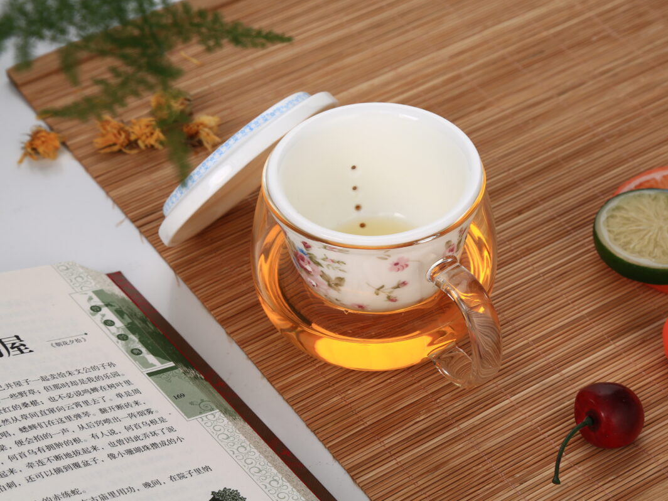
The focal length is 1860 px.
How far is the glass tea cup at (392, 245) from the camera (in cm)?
71.2
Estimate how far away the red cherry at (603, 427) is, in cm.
69.2
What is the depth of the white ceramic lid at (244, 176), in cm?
72.8
